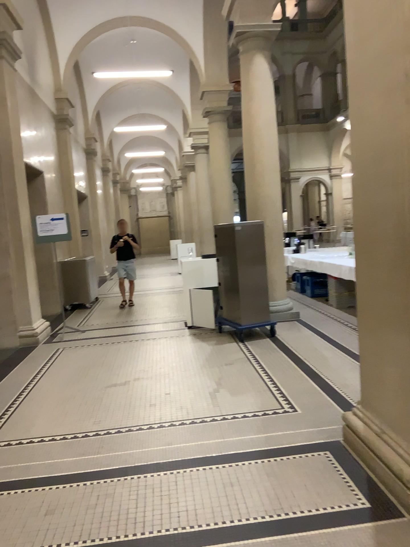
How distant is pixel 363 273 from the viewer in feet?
8.70

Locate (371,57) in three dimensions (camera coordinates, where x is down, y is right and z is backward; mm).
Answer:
(-1126, 872, -2396)

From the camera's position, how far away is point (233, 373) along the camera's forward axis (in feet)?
14.6

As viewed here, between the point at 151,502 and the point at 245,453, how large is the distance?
0.71m

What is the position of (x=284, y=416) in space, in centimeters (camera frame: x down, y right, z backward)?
(107, 58, -338)

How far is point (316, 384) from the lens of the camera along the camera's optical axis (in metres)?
3.99

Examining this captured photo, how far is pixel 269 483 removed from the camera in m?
2.54

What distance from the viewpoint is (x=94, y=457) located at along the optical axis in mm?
2988

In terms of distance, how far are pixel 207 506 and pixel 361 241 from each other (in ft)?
5.54

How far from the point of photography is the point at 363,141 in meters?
2.53

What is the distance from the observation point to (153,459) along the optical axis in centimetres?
290

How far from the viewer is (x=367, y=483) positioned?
2475mm

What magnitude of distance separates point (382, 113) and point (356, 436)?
183 cm

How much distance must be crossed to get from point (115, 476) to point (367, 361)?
165 centimetres

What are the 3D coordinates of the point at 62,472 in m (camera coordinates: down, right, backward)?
(1.24, -0.89, -2.83)

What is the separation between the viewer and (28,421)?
368cm

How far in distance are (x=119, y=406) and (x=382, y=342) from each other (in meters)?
2.29
